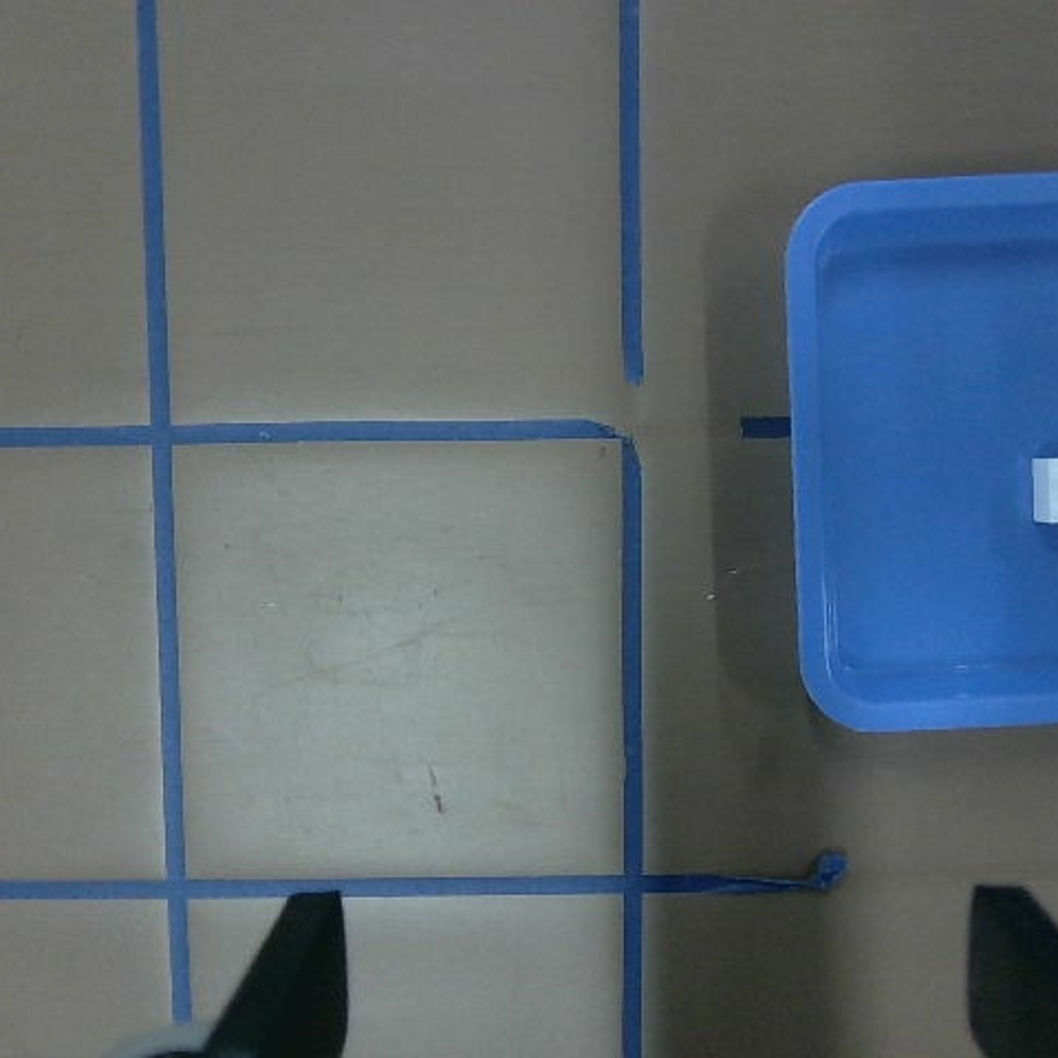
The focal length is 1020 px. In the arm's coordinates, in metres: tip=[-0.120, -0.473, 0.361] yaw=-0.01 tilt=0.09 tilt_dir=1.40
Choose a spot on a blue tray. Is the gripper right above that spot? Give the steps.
Blue tray: at (986, 325)
Spot straight below the gripper: (603, 622)
Gap right in the picture ≈ 0.198 m
Gap up in the picture ≈ 0.150 m
Picture right, in the arm's axes = (cos(yaw), sin(yaw)) = (cos(-0.01), sin(-0.01)) = (1.000, -0.010)
Picture up, in the arm's axes = (-sin(yaw), cos(yaw)) = (0.010, 1.000)
Move = gap right × picture right + gap up × picture up = 0.198 × (1.000, -0.010) + 0.150 × (0.010, 1.000) = (0.200, 0.148) m
Target = tip + move = (-0.120, -0.473) + (0.200, 0.148) = (0.080, -0.325) m
Distance to move = √(0.200² + 0.148²) = 0.249 m
Lined up (within 0.02 m)? 0.249 ≥ 0.02, so no
